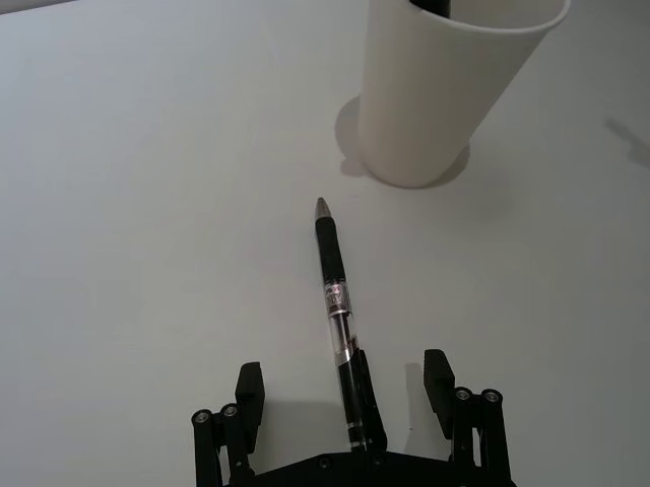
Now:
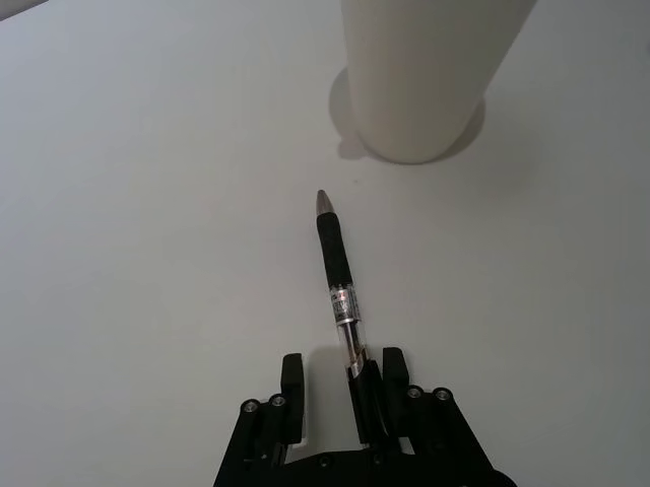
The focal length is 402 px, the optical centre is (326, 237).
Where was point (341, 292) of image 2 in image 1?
[336, 286]
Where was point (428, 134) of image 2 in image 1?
[424, 160]
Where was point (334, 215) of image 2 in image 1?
[332, 221]
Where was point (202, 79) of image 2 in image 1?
[220, 89]
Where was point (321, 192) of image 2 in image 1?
[321, 199]
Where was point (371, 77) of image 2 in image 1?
[383, 102]
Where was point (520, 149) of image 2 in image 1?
[500, 187]
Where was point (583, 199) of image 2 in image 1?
[552, 235]
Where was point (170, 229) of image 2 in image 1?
[177, 218]
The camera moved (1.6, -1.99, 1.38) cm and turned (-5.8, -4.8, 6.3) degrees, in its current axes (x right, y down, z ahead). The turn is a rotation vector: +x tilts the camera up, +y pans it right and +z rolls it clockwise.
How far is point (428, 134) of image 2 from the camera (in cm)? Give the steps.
Match in image 1: (424, 160)
Lens distortion: small
Corrected for the turn = (424, 160) rotated by (5.8, 4.8, -6.3) degrees = (452, 102)
Disparity in y = 102 - 134 = -32 px
Pixels from centre = 102 - 237 = -135 px
Depth = (focal length * move down - pixels from centre * move ahead) / disparity = (402 * (-1.99) - (-135) * 1.38) / (-32) = (-799.98 - (-186.3)) / (-32) = -613.68 / (-32) = 19.2 cm
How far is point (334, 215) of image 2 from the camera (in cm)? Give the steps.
Match in image 1: (332, 221)
Lens distortion: small
Corrected for the turn = (332, 221) rotated by (5.8, 4.8, -6.3) degrees = (362, 177)
Disparity in y = 177 - 215 = -38 px
Pixels from centre = 177 - 237 = -60 px
Depth = (focal length * move down - pixels from centre * move ahead) / disparity = (402 * (-1.99) - (-60) * 1.38) / (-38) = (-799.98 - (-82.8)) / (-38) = -717.18 / (-38) = 18.9 cm
